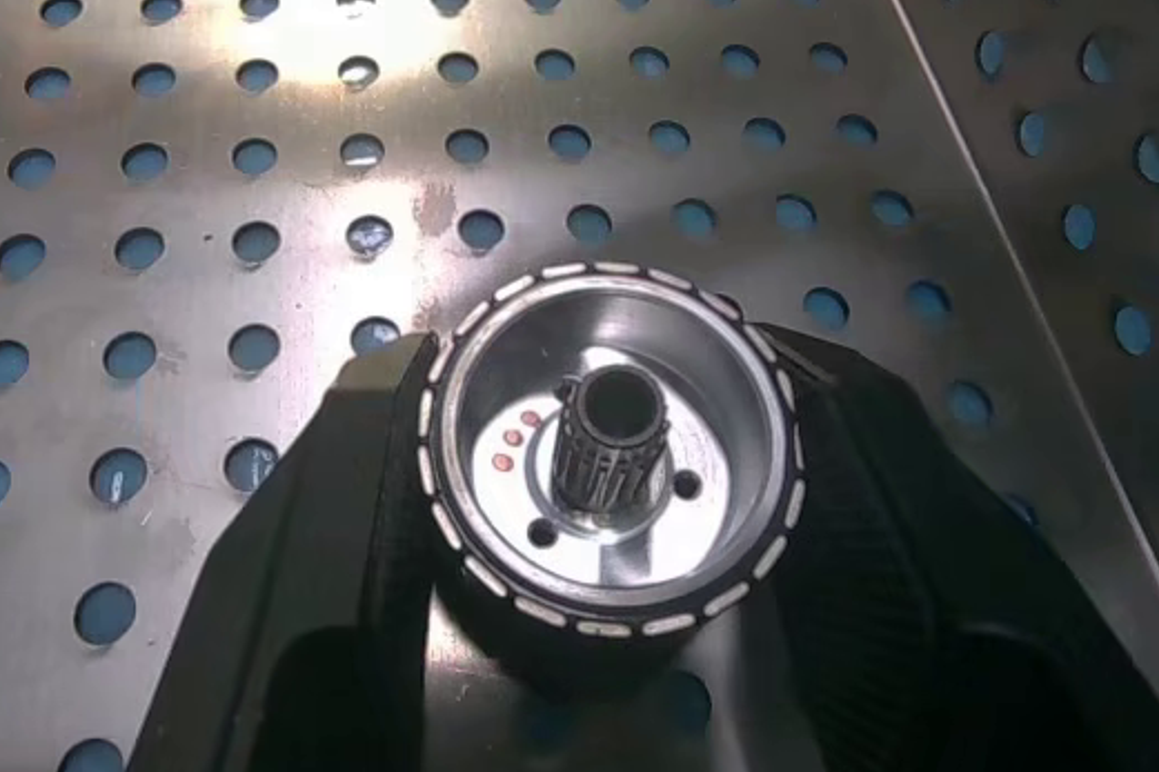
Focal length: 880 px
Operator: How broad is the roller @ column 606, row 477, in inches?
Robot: 1.5 inches
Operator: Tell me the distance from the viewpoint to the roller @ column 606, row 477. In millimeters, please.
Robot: 85 millimeters
